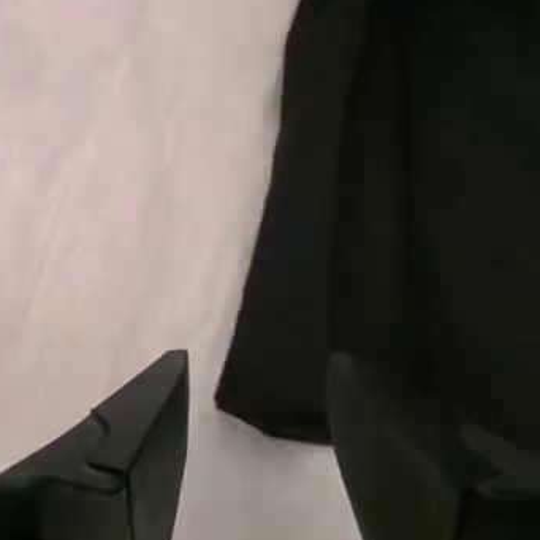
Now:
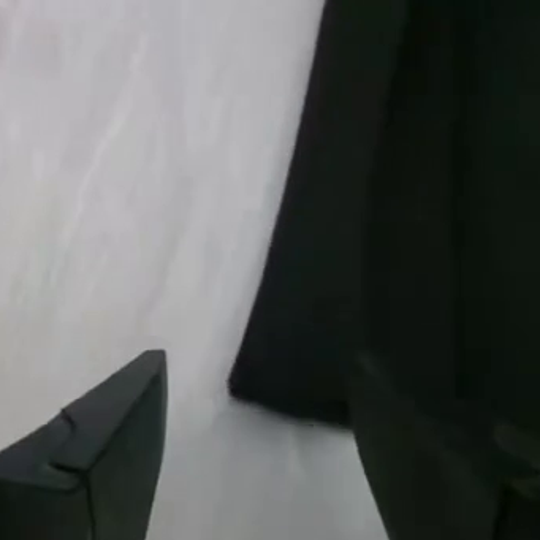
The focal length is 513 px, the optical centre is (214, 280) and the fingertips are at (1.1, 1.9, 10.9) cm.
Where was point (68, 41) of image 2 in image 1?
[48, 62]
